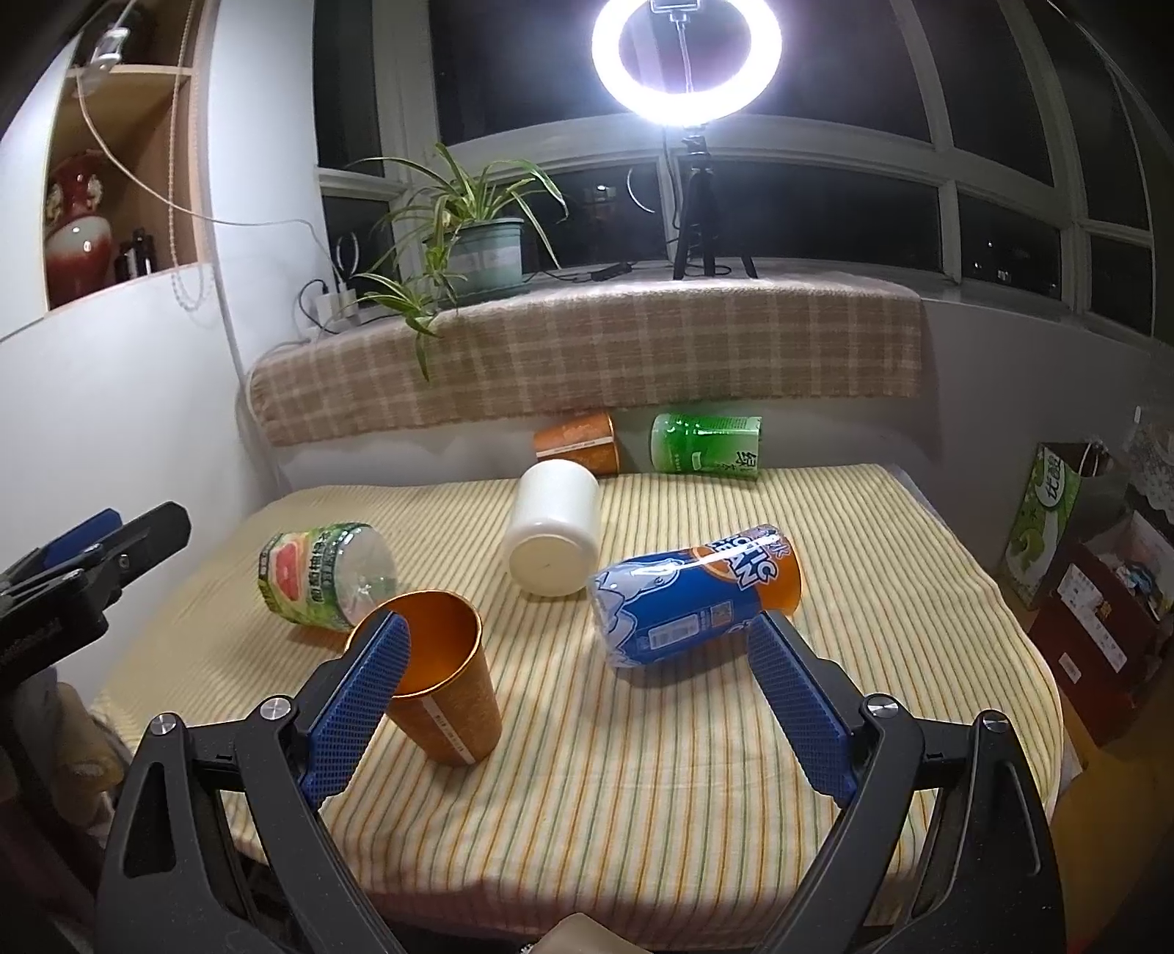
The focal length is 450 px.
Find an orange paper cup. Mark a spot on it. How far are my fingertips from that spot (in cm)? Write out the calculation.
Where the fingertips would meet: at (582, 611), depth ≈ 12.9 cm
Orange paper cup: at (585, 442), depth ≈ 46.8 cm
Forward = object depth - fingertip depth = 46.8 - 12.9 = 33.9 cm
Right of the fingertips ≈ 0.6 cm
Down from the fingertips ≈ -8.3 cm
Distance = √(forward² + right² + down²) = √(33.9² + 0.6² + (-8.3)²) = 34.9 cm
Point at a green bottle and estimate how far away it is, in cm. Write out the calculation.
Location: (687, 445)
Opposite edges: (651, 441), (759, 447)
Size in the image = √((759 - 651)² + (447 - 441)²) = 108 px
Actual size ≈ 11.2 cm
Distance = focal length · actual size / size in the image = 450 · 11.2 / 108 = 46.7 cm
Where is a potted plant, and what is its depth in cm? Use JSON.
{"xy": [462, 213], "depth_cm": 53.5}
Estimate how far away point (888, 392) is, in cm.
43.2
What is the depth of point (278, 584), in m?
0.28
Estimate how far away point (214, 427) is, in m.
0.51
